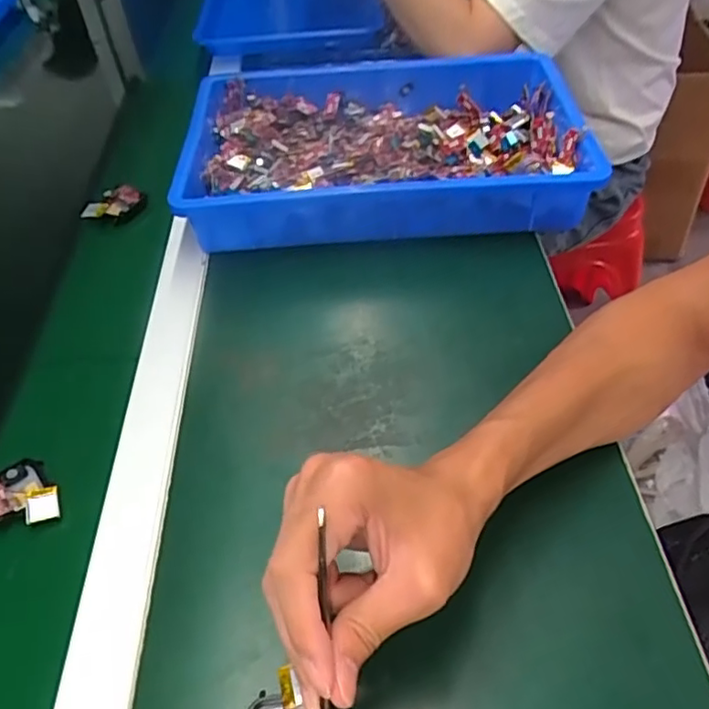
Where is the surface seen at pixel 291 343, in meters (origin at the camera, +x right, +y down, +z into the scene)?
(-0.049, -0.009, 0.503)

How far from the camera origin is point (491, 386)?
46.3 centimetres

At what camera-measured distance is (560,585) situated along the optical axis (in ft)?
1.19

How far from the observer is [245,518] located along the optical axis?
16.05 inches

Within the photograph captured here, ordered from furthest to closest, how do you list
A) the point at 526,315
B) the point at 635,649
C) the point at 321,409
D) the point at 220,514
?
the point at 526,315
the point at 321,409
the point at 220,514
the point at 635,649

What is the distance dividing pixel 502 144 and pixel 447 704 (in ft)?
1.67

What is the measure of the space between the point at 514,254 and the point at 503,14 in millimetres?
319

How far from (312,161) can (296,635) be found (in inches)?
18.80

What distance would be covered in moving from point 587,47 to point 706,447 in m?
0.53

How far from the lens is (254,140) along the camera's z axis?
65.2 cm

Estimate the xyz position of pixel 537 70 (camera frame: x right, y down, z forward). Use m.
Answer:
(0.195, -0.302, 0.676)

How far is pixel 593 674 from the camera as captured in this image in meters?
0.33

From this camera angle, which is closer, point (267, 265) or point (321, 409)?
point (321, 409)

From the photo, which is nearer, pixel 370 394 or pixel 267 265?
pixel 370 394

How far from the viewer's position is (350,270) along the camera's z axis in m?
0.56

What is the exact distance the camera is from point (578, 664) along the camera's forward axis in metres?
0.33

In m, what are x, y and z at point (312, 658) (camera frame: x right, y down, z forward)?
(-0.017, 0.120, 0.251)

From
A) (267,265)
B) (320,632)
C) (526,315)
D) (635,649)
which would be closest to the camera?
(320,632)

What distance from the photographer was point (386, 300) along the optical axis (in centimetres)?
54.3

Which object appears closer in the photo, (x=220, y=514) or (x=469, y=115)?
(x=220, y=514)

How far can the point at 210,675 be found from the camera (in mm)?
339

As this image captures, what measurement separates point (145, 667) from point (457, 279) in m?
0.37

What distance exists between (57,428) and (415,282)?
30.8 centimetres
